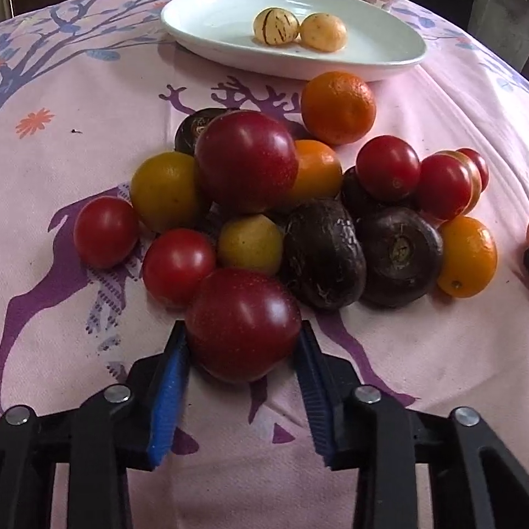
- If the photo were rotated 180 degrees, which side of the red plum would the dark passion fruit at pixel (324, 253) be on, right or left?
= left
- From the camera's view, does putting your hand on the right side of the dark passion fruit at pixel (324, 253) and pushing move the dark passion fruit at pixel (324, 253) toward the red tomato at pixel (179, 266)?
= yes
